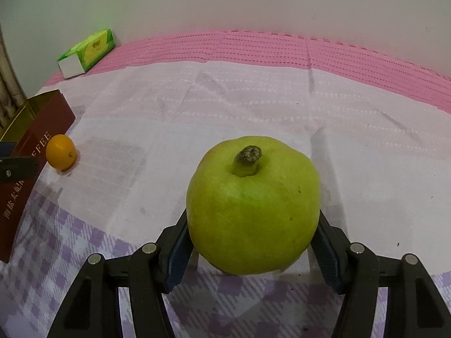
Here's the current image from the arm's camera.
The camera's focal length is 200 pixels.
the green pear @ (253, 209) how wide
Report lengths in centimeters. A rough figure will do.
6 cm

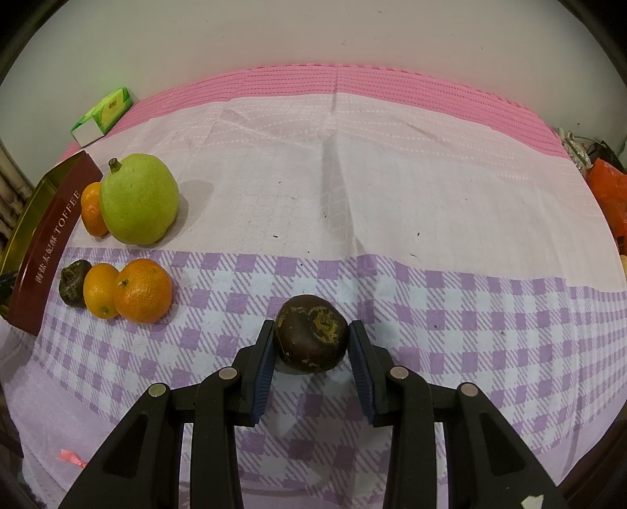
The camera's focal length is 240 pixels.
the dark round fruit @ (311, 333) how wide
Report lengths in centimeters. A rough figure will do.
3 cm

